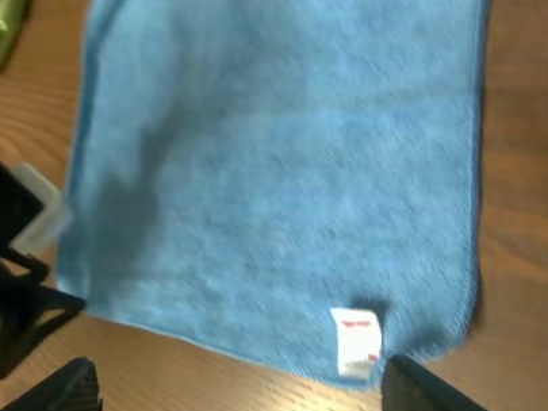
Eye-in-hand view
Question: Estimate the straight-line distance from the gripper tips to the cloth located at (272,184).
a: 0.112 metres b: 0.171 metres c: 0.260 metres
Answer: b

